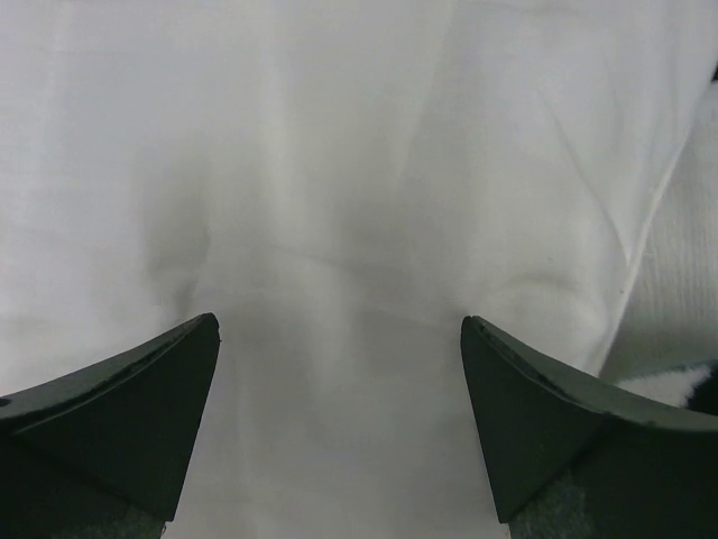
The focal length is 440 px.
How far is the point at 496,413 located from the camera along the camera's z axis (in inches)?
4.44

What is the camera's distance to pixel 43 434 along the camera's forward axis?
0.216ft

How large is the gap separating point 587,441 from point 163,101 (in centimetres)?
16.9

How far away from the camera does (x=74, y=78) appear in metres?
0.162

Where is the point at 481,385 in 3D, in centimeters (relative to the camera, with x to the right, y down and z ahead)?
(3.6, 3.2, 12.5)

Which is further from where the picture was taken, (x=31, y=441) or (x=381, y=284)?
(x=381, y=284)

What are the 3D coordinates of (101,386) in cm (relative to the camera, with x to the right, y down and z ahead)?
(-4.9, 2.2, 8.4)

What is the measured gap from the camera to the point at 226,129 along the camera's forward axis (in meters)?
0.163

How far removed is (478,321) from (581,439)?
0.218 feet

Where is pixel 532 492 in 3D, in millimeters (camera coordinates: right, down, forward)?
(36, 45, 90)

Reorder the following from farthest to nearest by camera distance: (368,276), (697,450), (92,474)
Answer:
1. (368,276)
2. (92,474)
3. (697,450)

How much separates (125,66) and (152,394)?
12.8cm

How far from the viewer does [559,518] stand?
79mm

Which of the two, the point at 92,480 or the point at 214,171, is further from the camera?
the point at 214,171

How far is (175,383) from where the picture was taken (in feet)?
0.373

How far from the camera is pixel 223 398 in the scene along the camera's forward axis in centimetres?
16.2

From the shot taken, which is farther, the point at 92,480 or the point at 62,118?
the point at 62,118

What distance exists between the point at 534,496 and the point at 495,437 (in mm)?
25

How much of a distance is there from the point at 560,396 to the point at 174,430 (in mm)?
92

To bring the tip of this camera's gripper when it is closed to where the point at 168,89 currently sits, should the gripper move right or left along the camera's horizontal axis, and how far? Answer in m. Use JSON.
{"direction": "left", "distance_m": 0.065}

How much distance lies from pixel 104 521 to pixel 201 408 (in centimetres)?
5.0

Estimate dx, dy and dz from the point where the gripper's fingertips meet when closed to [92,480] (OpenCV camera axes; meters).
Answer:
(-0.043, 0.020, -0.071)

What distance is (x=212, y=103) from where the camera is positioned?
0.163 metres

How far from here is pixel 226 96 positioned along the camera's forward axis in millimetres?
163

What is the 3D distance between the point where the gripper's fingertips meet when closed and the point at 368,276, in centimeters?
2.0

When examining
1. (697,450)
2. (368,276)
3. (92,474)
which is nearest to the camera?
(697,450)
